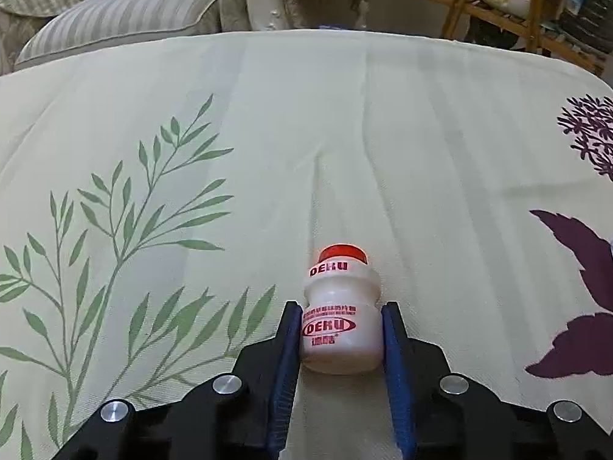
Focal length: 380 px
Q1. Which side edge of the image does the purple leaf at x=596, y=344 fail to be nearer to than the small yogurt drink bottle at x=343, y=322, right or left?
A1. left

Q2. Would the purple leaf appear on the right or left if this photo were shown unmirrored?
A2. right

